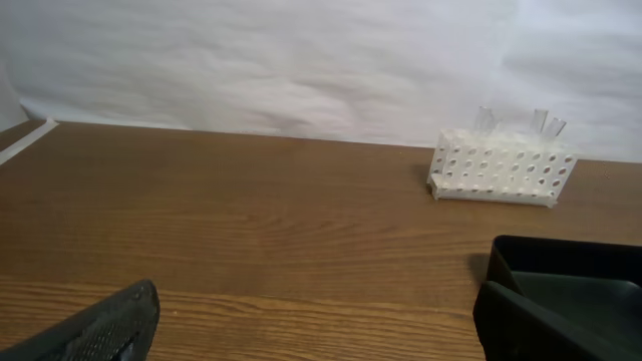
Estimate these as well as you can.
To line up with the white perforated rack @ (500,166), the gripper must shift right.
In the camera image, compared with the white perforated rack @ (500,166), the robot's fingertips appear lower.
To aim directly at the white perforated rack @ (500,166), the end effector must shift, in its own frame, down.
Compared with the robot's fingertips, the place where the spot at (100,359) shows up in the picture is lower.
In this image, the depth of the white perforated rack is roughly 45.1 cm.
